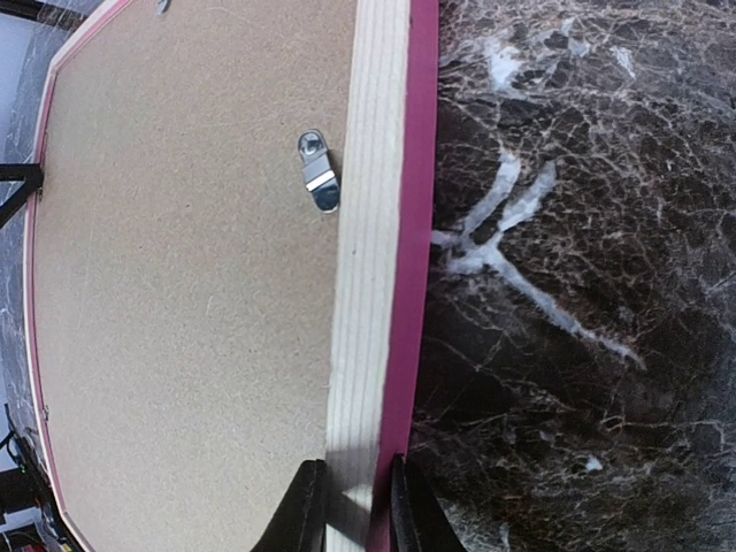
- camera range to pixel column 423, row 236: 3.6 inches.
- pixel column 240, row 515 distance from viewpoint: 5.0 inches.
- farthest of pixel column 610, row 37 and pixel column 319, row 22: Pixel column 319, row 22.
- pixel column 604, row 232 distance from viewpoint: 2.9 inches.
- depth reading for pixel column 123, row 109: 6.3 inches.
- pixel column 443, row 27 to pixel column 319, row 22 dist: 1.5 inches.
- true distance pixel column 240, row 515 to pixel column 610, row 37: 7.5 inches.
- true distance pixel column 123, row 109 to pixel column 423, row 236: 6.5 inches.
